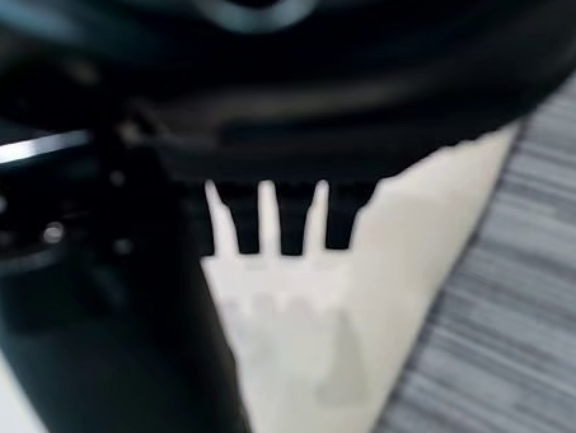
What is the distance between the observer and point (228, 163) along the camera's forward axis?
6.8 cm

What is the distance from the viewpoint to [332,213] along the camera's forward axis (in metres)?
0.13

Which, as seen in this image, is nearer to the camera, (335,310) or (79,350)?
(79,350)

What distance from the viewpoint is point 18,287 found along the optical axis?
5.7cm

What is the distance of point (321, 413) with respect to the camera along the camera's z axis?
22.2 centimetres

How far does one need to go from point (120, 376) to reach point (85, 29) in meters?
0.05

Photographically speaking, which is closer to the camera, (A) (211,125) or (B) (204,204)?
(A) (211,125)

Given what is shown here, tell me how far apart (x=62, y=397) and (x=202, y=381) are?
25 mm

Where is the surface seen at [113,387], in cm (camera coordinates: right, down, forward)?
(-3.2, 3.1, 6.7)

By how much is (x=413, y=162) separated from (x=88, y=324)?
0.06 meters

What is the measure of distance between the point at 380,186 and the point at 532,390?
21.08 inches

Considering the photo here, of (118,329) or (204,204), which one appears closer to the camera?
(118,329)

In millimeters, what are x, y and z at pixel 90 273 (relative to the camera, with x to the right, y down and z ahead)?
(-31, 9, 60)

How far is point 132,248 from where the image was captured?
0.06 meters

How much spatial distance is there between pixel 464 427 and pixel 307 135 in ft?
2.20

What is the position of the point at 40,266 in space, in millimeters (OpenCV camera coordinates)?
(-37, 8, 57)

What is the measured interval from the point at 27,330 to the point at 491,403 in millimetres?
697

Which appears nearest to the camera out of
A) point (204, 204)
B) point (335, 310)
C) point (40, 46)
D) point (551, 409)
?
point (40, 46)

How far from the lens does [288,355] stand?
228 millimetres

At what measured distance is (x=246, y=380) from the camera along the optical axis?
0.736 feet

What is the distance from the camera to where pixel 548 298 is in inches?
25.50

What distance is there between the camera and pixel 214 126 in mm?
59

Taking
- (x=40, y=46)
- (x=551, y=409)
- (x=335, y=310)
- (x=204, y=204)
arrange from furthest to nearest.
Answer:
(x=551, y=409), (x=335, y=310), (x=204, y=204), (x=40, y=46)
